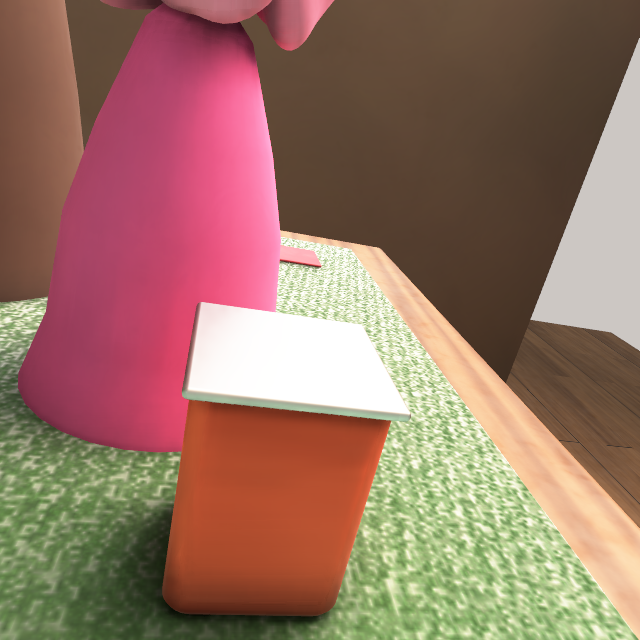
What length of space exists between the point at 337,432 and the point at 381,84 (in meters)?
1.778

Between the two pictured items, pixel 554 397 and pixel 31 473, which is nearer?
pixel 31 473

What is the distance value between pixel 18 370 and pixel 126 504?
0.196m

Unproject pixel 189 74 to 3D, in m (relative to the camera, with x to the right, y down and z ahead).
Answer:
(-0.090, -0.170, 0.369)

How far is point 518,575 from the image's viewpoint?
0.368 meters

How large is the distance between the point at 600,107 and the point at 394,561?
208.4cm

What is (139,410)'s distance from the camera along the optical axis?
40.1cm

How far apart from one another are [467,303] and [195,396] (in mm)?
2061

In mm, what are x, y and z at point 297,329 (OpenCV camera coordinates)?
(-13, 6, 315)

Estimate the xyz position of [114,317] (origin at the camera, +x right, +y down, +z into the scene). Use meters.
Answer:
(-0.150, -0.002, 0.389)

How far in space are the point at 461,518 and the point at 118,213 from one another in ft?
1.120

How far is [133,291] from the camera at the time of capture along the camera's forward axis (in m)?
0.383

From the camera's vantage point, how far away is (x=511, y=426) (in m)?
0.582

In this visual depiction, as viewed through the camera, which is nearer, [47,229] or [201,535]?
[201,535]

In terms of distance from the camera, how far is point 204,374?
243mm

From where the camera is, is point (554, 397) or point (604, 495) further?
point (554, 397)

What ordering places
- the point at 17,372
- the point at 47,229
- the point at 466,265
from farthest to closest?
the point at 466,265, the point at 47,229, the point at 17,372

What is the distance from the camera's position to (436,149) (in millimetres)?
1914

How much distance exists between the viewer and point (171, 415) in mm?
408

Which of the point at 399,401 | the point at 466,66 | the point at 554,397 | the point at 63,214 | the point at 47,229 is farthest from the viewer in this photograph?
the point at 554,397

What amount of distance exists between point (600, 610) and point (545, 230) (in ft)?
6.440

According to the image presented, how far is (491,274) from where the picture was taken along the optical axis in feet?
7.035

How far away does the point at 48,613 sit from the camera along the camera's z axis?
0.273m
